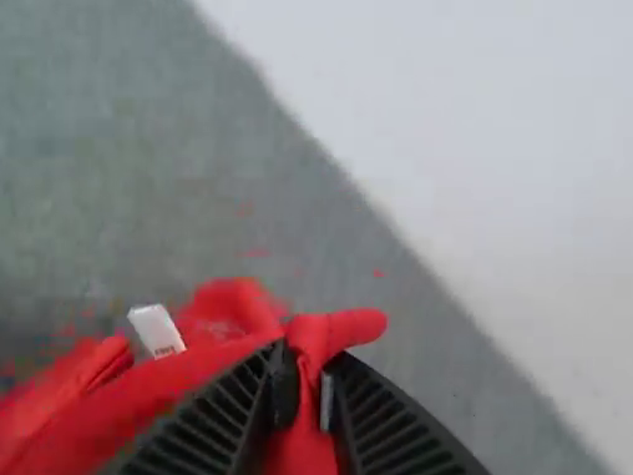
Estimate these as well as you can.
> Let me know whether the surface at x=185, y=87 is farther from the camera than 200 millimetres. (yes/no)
Yes
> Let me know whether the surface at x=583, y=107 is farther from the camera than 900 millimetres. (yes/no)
No
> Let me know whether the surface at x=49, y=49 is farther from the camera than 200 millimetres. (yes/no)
Yes
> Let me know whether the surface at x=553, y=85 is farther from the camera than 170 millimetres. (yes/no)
Yes
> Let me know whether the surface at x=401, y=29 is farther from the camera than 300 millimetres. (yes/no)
Yes
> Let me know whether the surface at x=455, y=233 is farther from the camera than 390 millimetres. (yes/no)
Yes
